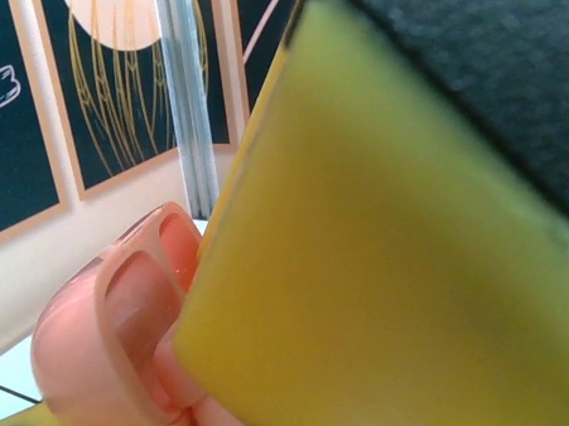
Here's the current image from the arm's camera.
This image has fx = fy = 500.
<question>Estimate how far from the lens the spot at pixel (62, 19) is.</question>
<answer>It's roughly 57.7 centimetres from the lens.</answer>
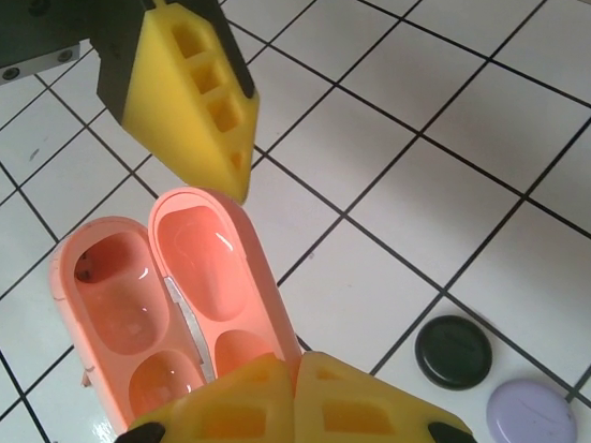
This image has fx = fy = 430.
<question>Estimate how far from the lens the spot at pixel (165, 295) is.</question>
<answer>It's roughly 10.6 centimetres from the lens.</answer>
